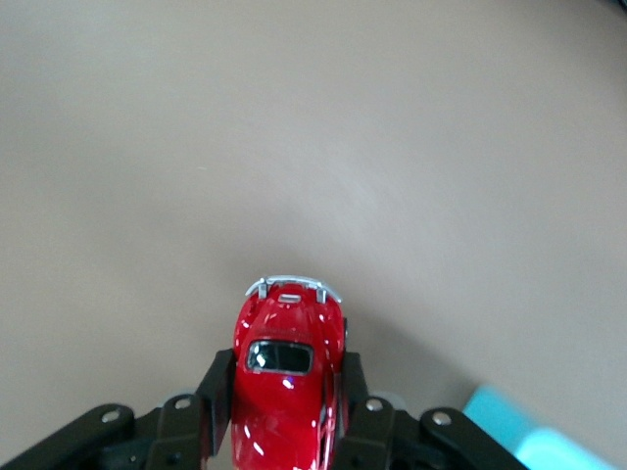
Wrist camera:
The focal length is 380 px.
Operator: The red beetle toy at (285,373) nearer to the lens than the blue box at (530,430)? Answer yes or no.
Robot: Yes.
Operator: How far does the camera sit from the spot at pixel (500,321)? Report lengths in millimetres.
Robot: Around 325 mm.
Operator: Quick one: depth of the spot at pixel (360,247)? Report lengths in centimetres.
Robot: Around 33.2 cm.
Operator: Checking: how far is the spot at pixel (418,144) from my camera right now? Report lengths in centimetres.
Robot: Around 32.8 cm.
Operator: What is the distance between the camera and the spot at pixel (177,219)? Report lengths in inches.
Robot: Around 13.5 in.
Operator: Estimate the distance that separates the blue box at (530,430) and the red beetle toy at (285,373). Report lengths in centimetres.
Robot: Around 29.4 cm.
